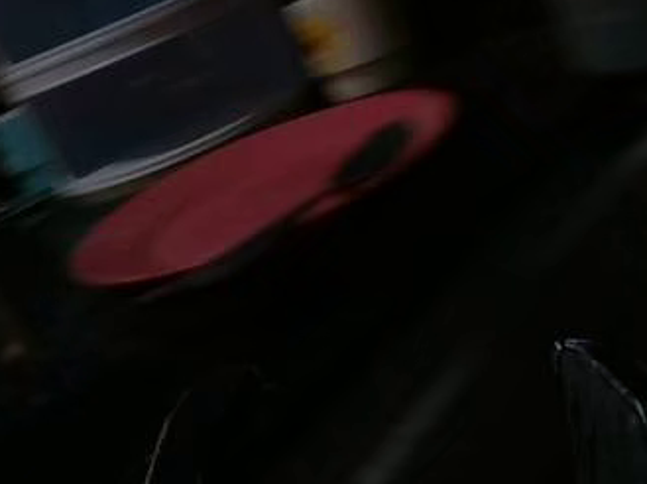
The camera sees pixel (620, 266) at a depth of 14.0 in.
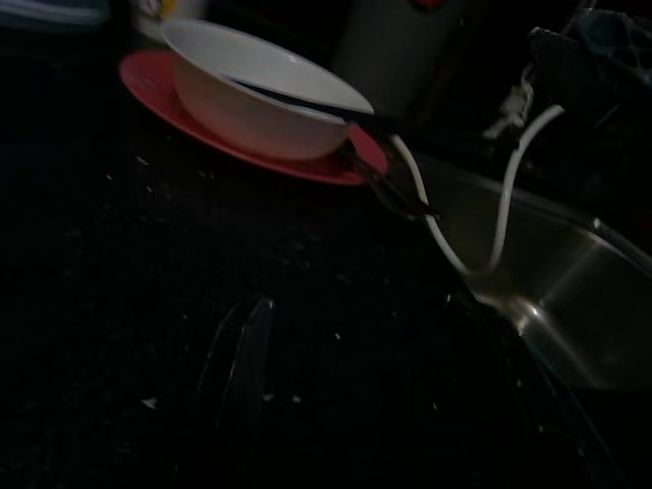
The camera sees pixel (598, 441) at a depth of 2.6 in.
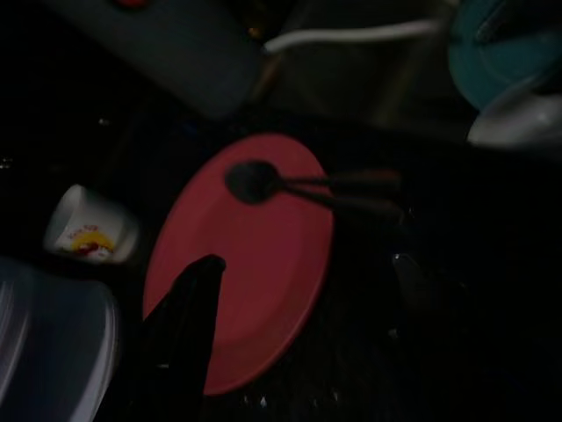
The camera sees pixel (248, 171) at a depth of 13.2 in.
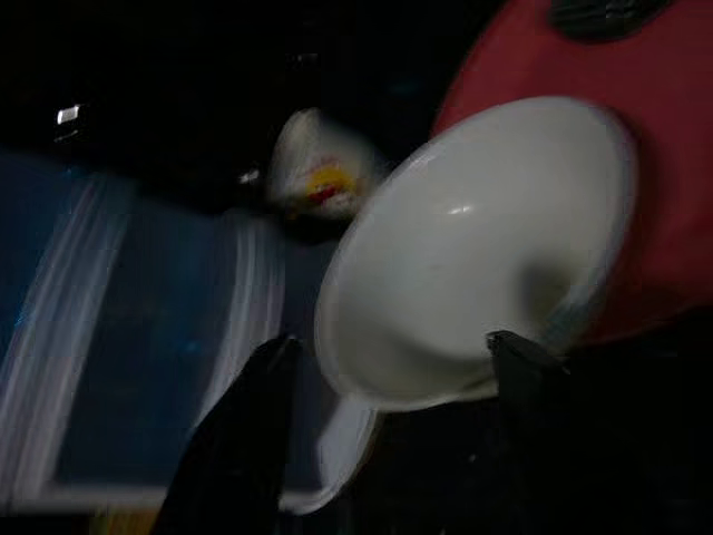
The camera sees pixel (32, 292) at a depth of 9.6 in.
